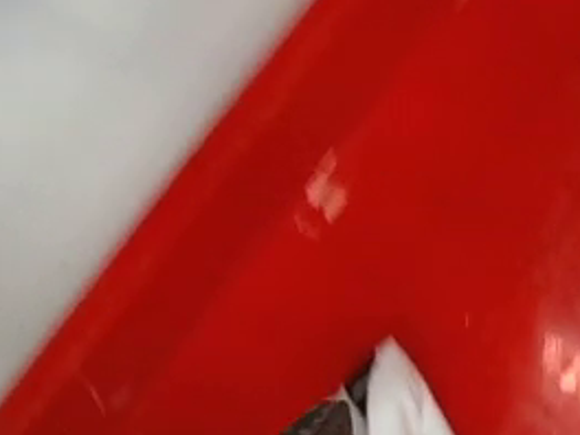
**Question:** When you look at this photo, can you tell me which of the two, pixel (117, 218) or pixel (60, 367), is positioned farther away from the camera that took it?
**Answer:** Pixel (117, 218)

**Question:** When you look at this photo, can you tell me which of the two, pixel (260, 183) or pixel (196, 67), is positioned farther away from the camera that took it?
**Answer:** Pixel (196, 67)

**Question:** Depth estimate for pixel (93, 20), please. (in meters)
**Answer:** ~0.388 metres

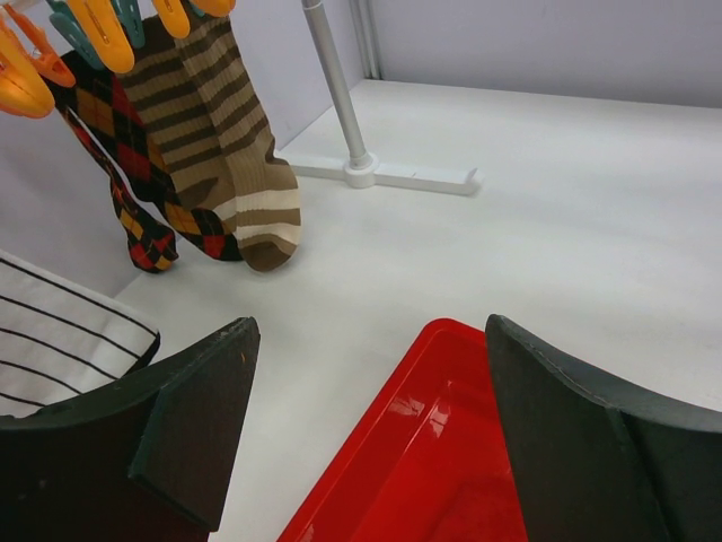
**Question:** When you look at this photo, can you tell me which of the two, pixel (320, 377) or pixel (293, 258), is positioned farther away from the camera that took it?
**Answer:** Pixel (293, 258)

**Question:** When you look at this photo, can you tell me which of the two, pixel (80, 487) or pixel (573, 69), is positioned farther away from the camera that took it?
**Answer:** Pixel (573, 69)

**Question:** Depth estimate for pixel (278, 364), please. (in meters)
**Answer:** ~0.482 metres

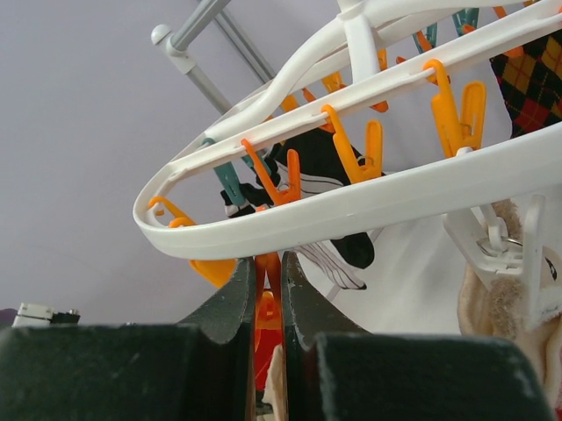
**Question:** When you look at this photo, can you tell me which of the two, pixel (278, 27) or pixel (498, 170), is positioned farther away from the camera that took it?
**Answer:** Pixel (278, 27)

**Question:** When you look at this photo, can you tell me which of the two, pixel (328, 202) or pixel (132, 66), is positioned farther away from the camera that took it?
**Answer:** Pixel (132, 66)

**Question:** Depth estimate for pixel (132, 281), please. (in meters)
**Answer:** ~0.726 metres

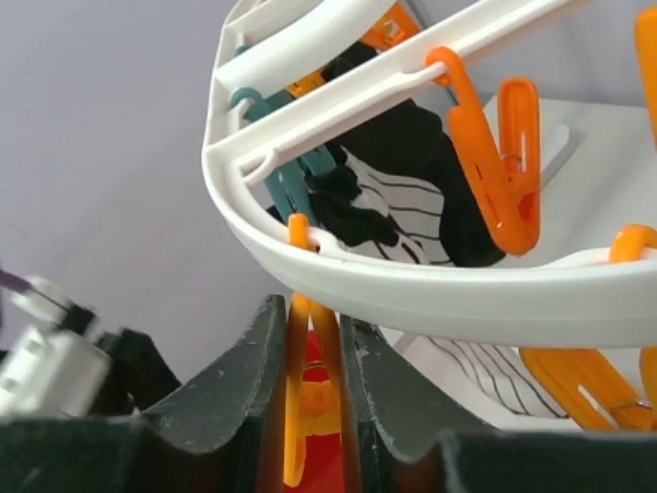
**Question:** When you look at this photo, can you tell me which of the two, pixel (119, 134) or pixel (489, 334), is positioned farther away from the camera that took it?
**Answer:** Pixel (119, 134)

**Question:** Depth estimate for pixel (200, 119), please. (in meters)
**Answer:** ~0.739 metres

